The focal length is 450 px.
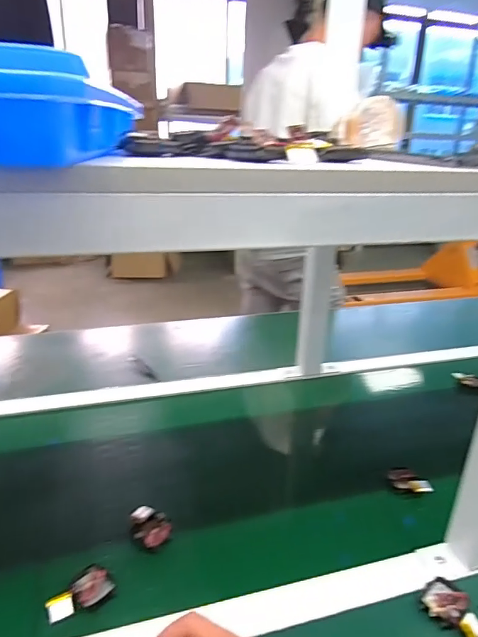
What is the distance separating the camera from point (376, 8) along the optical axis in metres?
1.18

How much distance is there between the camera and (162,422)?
30.78 inches

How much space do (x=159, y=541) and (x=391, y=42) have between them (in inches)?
53.95

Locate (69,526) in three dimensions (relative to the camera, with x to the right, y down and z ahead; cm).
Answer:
(-20.5, 25.2, 54.2)

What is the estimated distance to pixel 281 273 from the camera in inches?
49.19

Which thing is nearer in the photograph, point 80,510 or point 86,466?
point 80,510

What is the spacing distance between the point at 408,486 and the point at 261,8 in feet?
8.38

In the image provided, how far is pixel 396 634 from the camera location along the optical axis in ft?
1.98

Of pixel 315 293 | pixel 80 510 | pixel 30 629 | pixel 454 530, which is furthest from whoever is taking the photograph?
pixel 315 293

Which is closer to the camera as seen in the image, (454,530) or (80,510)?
(454,530)

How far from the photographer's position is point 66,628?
1.383 feet

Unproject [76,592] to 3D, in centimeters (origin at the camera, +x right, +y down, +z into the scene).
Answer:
(-15.9, 27.0, 44.1)

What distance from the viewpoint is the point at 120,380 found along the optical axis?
2.12m

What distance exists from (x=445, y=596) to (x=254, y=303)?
1.08 metres

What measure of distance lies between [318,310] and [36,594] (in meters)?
0.59

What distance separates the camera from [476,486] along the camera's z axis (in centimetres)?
46.9

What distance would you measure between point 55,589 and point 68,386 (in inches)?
72.34

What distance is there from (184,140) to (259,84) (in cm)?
107.1

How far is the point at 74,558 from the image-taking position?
19.55 inches

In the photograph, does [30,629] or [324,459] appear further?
[324,459]

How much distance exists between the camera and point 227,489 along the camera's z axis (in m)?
0.65

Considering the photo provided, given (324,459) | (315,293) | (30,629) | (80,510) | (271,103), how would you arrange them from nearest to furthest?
(30,629)
(80,510)
(315,293)
(271,103)
(324,459)

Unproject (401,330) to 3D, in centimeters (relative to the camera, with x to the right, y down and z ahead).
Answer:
(45.3, 3.5, 125.2)
